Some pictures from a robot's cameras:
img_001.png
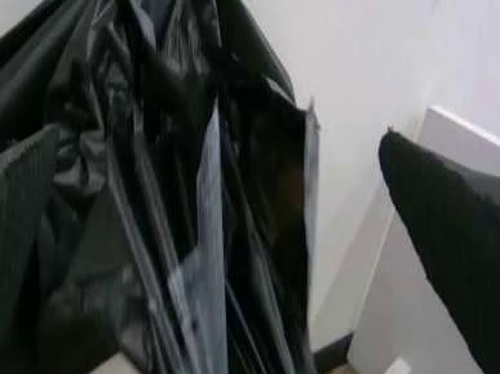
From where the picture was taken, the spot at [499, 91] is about 34 in away.
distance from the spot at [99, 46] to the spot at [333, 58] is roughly 13 in
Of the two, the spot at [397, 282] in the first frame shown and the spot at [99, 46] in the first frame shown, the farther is the spot at [397, 282] in the first frame shown.
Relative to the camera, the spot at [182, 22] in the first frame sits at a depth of 13 in.
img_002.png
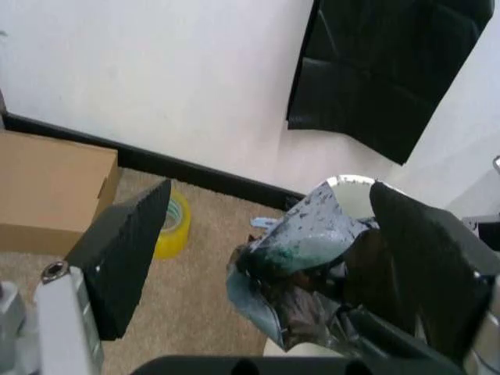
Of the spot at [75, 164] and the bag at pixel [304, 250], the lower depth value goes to the bag at pixel [304, 250].
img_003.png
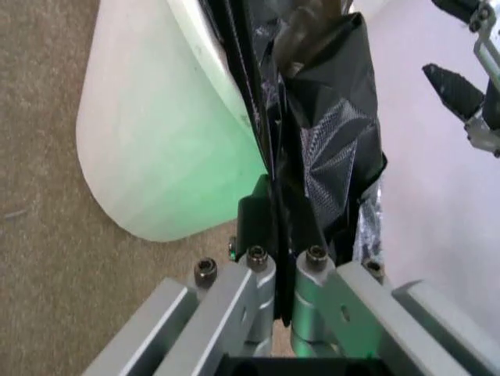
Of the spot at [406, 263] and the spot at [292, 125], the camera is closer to the spot at [292, 125].
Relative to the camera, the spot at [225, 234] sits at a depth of 17 in.
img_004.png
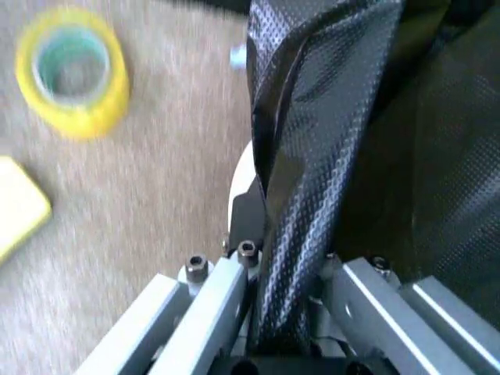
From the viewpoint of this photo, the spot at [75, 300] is 13 in away.
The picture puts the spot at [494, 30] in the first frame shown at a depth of 30 in.
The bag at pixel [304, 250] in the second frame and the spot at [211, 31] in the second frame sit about 17 in from each other.
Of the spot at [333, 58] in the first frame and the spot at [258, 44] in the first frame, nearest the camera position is the spot at [258, 44] in the first frame.
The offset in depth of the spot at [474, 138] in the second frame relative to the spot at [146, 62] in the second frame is 4 in.
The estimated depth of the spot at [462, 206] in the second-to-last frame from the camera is 20 in.
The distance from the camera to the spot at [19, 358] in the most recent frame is 12 in.
